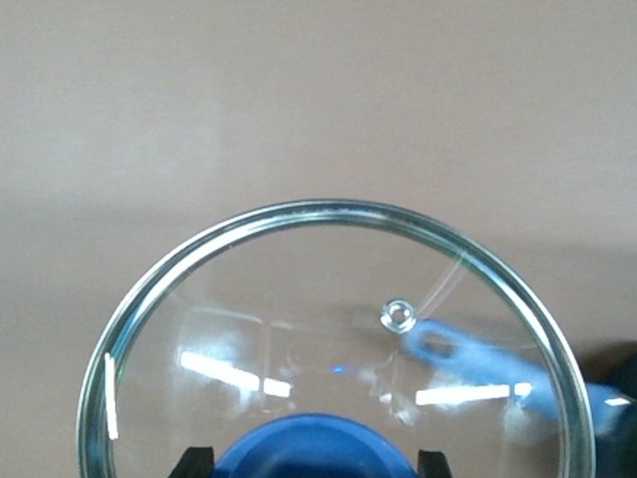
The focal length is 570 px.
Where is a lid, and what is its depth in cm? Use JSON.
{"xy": [356, 311], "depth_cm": 47.8}
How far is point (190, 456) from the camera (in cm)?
15.0
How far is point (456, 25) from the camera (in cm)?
44.9
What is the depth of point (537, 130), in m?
0.457
